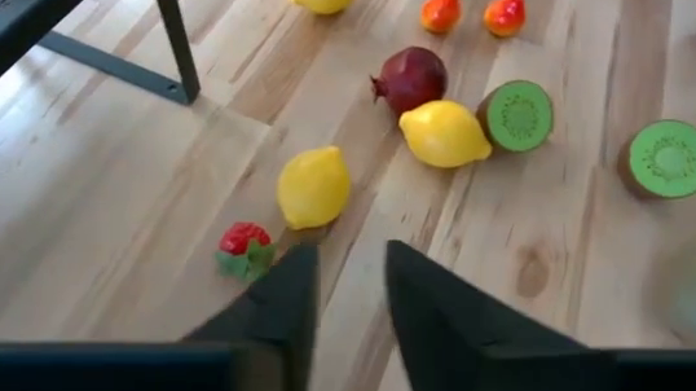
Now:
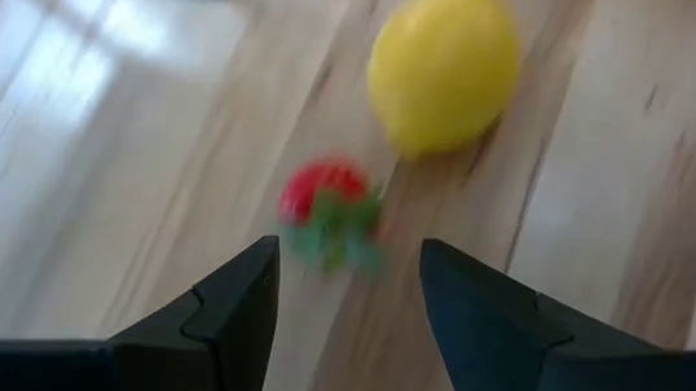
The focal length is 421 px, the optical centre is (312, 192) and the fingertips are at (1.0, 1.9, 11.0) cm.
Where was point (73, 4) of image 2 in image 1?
[58, 79]
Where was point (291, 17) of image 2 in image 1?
[231, 131]
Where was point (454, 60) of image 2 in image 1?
[321, 187]
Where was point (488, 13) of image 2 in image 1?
[337, 168]
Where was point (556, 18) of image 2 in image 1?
[370, 170]
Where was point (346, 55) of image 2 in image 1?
[263, 162]
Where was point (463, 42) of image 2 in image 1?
[325, 179]
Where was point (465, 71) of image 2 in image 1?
[325, 193]
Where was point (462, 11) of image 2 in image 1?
[325, 165]
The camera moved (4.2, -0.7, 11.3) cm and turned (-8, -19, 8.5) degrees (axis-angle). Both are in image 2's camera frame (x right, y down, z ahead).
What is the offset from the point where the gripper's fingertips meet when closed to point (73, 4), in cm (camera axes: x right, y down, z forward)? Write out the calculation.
Same point in image 1: (58, 79)
Lens distortion: small
Corrected for the turn = (58, 79) rotated by (8, 19, -8.5) degrees = (199, 59)
Disparity in x = 199 − 73 = 126 px
Pixels from centre = 199 − 312 = -113 px
Depth = (focal length × move right − pixels from centre × move ahead) / disparity = (421 × 4.2 − (-113) × 11.3) / 126 = (1768.2 − (-1276.9)) / 126 = 3045.1 / 126 = 24.2 cm
Right of the camera ≈ -14.0 cm
Down from the camera ≈ -10.9 cm
Offset = (right, down, depth) − fingertips = (-14.0, -10.9, 24.2) − (1.0, 1.9, 11.0) = (-15.0, -12.8, 13.2) cm
Between the fingers? no
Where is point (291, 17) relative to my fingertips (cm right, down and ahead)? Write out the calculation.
Same point in image 1: (231, 131)
Lens distortion: small
Corrected for the turn = (231, 131) rotated by (8, 19, -8.5) degrees = (359, 73)
Disparity in x = 359 − 291 = 68 px
Pixels from centre = 359 − 312 = 47 px
Depth = (focal length × move right − pixels from centre × move ahead) / disparity = (421 × 4.2 − 47 × 11.3) / 68 = (1768.2 − 531.1) / 68 = 1237.1 / 68 = 18.2 cm
Right of the camera = (x − centre x) × depth / focal length = (291 − 312) × 18.2 / 421 = -0.9 cm
Down from the camera = (y − centre y) × depth / focal length = (17 − 192) × 18.2 / 421 = -7.6 cm
Offset = (right, down, depth) − fingertips = (-0.9, -7.6, 18.2) − (1.0, 1.9, 11.0) = (-1.9, -9.5, 7.2) cm
Between the fingers? no
